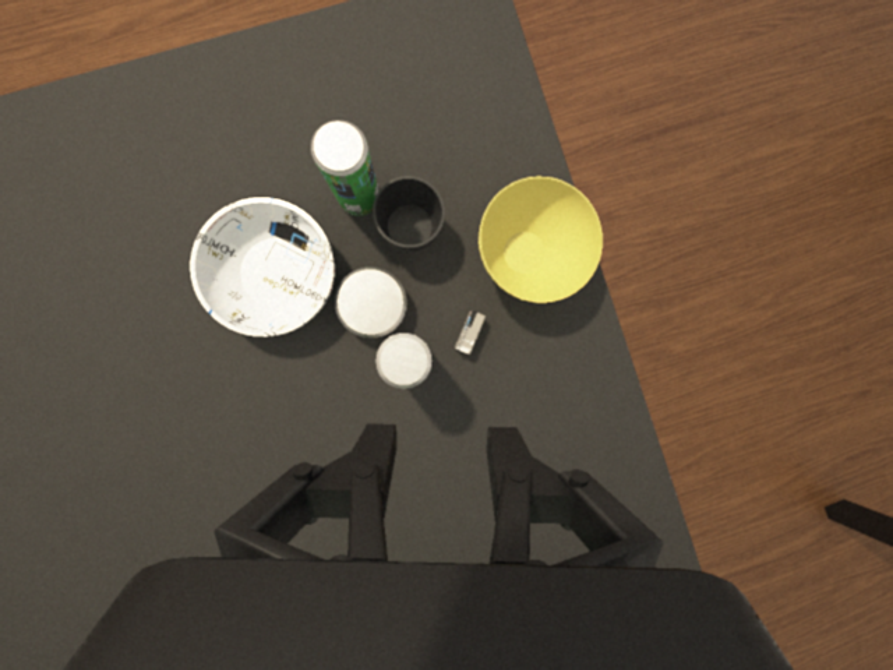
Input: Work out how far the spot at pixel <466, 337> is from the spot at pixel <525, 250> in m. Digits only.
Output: 0.141
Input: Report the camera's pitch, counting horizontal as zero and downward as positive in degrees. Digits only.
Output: 86
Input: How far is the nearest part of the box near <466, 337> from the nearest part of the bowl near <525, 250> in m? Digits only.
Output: 0.043
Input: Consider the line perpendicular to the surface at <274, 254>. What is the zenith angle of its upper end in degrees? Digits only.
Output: 0
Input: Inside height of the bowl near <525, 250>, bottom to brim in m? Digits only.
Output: 0.072
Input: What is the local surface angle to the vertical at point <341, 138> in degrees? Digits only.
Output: 90
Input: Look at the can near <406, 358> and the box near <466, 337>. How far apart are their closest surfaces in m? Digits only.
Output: 0.035
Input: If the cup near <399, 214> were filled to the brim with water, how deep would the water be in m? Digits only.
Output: 0.060
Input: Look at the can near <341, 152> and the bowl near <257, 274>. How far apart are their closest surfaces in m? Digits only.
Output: 0.038
